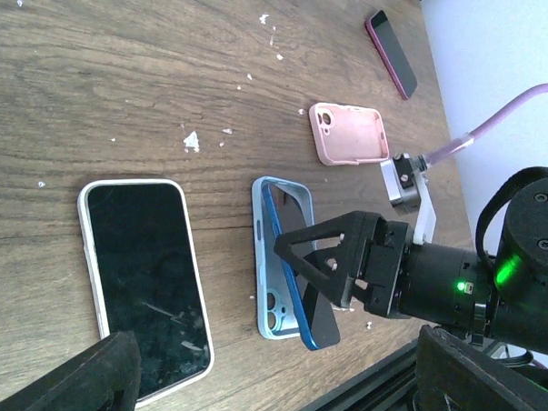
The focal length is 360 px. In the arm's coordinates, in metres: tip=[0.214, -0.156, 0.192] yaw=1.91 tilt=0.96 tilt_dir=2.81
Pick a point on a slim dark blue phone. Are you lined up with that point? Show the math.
Slim dark blue phone: at (313, 309)
Spot straight below the gripper: (89, 333)
Offset right in the image ≈ 0.150 m
Offset up in the image ≈ 0.015 m
Image right, in the arm's axes = (cos(yaw), sin(yaw)) = (cos(1.91), sin(1.91)) = (-0.333, 0.943)
Image up, in the arm's axes = (-sin(yaw), cos(yaw)) = (-0.943, -0.333)
Move = offset right × image right + offset up × image up = 0.150 × (-0.333, 0.943) + 0.015 × (-0.943, -0.333) = (-0.064, 0.136) m
Target = tip + move = (0.214, -0.156) + (-0.064, 0.136) = (0.150, -0.020) m
Length of the move = √((-0.064)² + 0.136²) = 0.150 m
Lined up (within 0.02 m)? 0.150 ≥ 0.02, so no
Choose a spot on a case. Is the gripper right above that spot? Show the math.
Case: at (349, 132)
Spot straight below the gripper: (89, 333)
Offset right in the image ≈ 0.288 m
Offset up in the image ≈ 0.246 m
Image right, in the arm's axes = (cos(yaw), sin(yaw)) = (cos(1.91), sin(1.91)) = (-0.333, 0.943)
Image up, in the arm's axes = (-sin(yaw), cos(yaw)) = (-0.943, -0.333)
Move = offset right × image right + offset up × image up = 0.288 × (-0.333, 0.943) + 0.246 × (-0.943, -0.333) = (-0.328, 0.190) m
Target = tip + move = (0.214, -0.156) + (-0.328, 0.190) = (-0.114, 0.034) m
Length of the move = √((-0.328)² + 0.190²) = 0.379 m
Lined up (within 0.02 m)? 0.379 ≥ 0.02, so no
